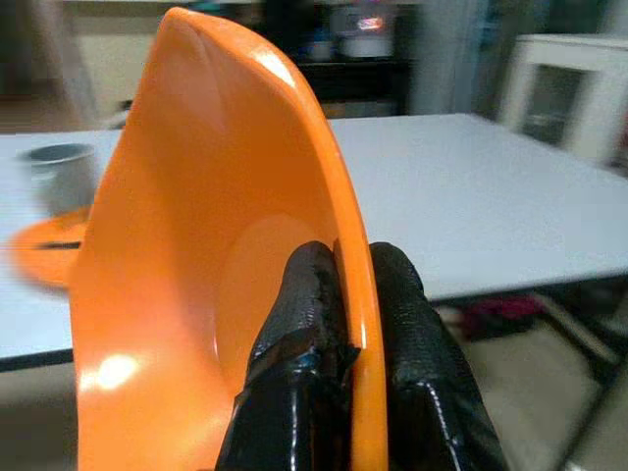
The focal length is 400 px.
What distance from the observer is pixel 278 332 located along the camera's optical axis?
64 millimetres

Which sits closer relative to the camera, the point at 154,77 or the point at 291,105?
the point at 291,105

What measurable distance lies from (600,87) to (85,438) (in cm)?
126.0

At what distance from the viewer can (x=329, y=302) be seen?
0.07 metres

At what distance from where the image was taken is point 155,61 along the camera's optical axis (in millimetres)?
121

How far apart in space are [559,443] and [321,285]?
114.5 cm

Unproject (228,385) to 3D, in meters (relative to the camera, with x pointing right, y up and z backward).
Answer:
(-0.038, -0.069, -0.179)

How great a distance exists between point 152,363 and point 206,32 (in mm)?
153

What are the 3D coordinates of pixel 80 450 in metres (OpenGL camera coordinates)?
(-0.101, -0.096, -0.174)

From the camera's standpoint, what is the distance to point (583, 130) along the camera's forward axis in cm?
107.5

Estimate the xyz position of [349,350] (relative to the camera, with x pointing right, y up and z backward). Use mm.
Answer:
(6, -18, -61)

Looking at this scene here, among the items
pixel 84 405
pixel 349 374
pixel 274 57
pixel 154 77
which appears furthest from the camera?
pixel 84 405

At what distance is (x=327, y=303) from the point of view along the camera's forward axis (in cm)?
6.6

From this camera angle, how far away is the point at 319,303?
6.5cm

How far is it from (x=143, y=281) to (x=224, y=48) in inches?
5.31

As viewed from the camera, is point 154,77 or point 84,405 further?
point 84,405

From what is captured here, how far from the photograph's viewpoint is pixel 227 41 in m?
0.09

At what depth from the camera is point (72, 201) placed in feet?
1.62

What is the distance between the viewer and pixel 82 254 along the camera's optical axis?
7.49 inches

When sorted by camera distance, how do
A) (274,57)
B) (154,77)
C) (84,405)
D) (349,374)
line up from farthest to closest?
(84,405) → (154,77) → (274,57) → (349,374)

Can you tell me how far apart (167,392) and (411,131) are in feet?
2.65
